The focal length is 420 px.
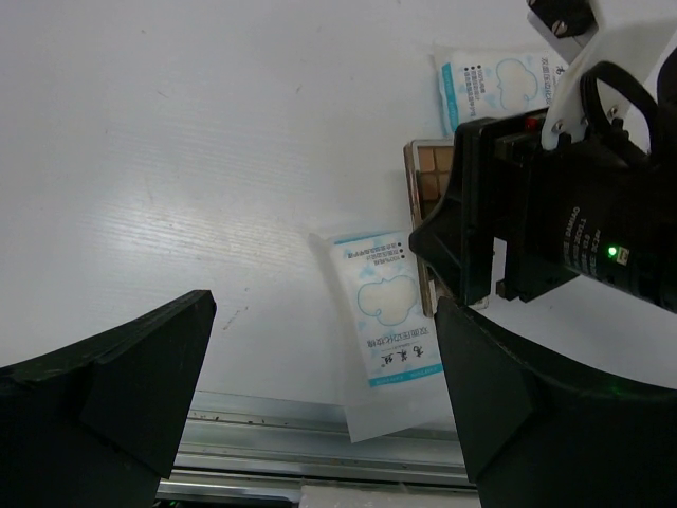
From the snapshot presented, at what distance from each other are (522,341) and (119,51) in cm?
39.1

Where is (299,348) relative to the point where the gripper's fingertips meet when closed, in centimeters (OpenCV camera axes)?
(-2.7, 6.1, 20.6)

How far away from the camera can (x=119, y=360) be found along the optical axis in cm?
8.6

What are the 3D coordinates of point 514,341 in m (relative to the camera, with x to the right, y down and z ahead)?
(0.043, 0.020, 0.100)

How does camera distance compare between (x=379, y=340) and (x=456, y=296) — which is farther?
(x=379, y=340)

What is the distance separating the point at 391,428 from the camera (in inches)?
14.29

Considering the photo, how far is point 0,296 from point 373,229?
308 mm

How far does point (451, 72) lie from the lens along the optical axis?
35.6 cm

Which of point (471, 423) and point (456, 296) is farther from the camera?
point (456, 296)

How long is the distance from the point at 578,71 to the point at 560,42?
19mm

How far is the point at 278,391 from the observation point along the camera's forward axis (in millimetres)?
351

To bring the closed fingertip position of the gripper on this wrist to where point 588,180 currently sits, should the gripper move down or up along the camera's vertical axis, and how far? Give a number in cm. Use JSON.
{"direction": "up", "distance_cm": 5.1}

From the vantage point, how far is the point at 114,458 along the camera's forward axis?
0.085m

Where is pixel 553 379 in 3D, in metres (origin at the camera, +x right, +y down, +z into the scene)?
(0.039, 0.022, 0.075)

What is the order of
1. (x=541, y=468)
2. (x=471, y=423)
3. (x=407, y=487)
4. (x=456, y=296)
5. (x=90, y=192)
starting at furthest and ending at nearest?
(x=407, y=487) → (x=90, y=192) → (x=456, y=296) → (x=471, y=423) → (x=541, y=468)

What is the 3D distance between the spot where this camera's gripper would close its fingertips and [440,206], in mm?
122

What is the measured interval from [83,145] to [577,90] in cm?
35.5

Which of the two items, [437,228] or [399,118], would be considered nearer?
[437,228]

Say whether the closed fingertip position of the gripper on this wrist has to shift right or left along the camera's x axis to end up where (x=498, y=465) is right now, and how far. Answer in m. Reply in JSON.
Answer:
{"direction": "right", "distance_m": 0.042}

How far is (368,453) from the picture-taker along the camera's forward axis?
0.371 metres

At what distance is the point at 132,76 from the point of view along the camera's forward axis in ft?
1.143

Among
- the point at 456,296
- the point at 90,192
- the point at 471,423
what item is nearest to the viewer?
the point at 471,423

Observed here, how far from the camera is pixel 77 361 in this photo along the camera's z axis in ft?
0.264

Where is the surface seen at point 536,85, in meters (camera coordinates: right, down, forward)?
(0.170, -0.148, 0.353)

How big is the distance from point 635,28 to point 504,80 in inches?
7.82

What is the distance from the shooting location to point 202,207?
0.351 m

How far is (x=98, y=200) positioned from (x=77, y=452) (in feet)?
1.043
